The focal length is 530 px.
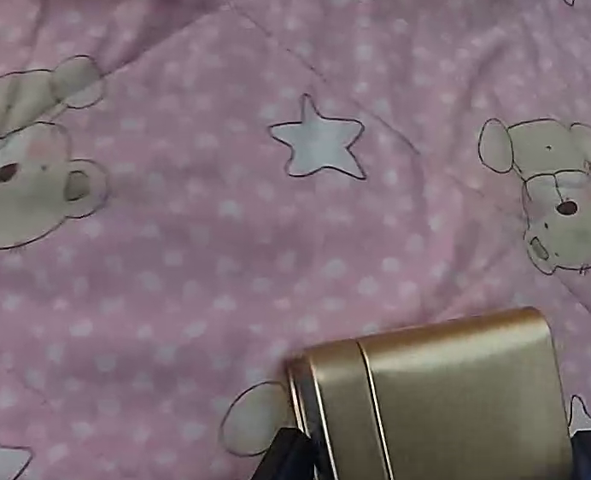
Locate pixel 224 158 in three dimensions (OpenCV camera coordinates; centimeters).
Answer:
(-2.0, -2.3, 14.5)

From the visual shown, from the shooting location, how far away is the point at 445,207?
0.153 meters

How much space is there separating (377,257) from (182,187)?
58 mm

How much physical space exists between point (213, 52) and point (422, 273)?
91 millimetres

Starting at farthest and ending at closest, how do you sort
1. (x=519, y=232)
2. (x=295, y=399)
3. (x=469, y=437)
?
(x=519, y=232), (x=295, y=399), (x=469, y=437)

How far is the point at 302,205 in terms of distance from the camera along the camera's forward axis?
14.6cm

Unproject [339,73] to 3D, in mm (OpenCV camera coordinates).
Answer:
(12, -52, 158)

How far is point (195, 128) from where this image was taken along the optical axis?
14.6cm

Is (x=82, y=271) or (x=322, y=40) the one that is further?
(x=322, y=40)

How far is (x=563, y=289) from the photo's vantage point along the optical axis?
0.154 metres

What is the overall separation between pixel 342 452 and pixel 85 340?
0.237 ft

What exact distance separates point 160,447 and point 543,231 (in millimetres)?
133

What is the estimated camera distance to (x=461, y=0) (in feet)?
0.557

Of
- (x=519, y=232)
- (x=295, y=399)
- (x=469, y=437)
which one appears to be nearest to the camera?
(x=469, y=437)

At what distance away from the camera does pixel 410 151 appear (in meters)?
0.156

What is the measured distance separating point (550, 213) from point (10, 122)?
17.4 cm

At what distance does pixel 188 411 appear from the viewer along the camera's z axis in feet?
0.417

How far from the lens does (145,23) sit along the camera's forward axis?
5.88 inches

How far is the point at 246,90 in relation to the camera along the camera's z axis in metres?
0.151

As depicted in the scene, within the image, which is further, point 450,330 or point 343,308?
point 343,308

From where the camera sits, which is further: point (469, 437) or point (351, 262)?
point (351, 262)

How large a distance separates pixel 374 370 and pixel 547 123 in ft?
0.387

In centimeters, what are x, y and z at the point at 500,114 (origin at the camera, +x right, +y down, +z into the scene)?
(6.7, -4.4, 16.5)
